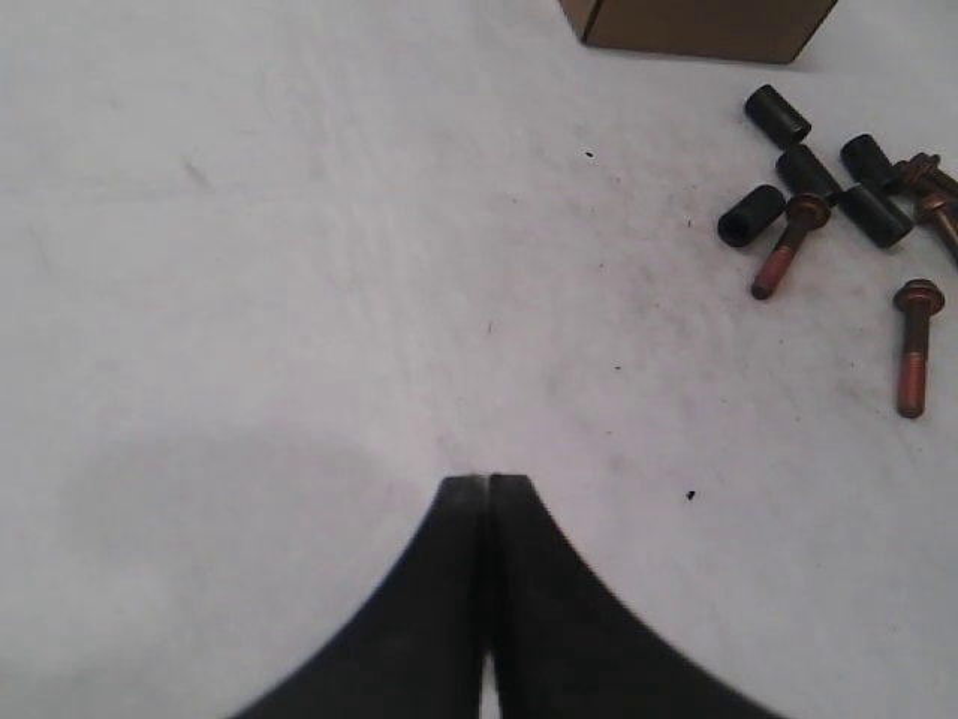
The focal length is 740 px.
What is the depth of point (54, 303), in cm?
22.5
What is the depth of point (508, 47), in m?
0.380
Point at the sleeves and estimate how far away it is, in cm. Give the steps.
Pixel: (779, 114)
Opposite edges: (752, 95), (800, 140)
Size in pixels = sqrt((800 - 752)^2 + (140 - 95)^2) = 66 px
Physical size: about 3.5 cm
Depth = focal length * physical size / size in pixels = 740 * 3.5 / 66 = 39.2 cm
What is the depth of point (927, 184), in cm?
38.9
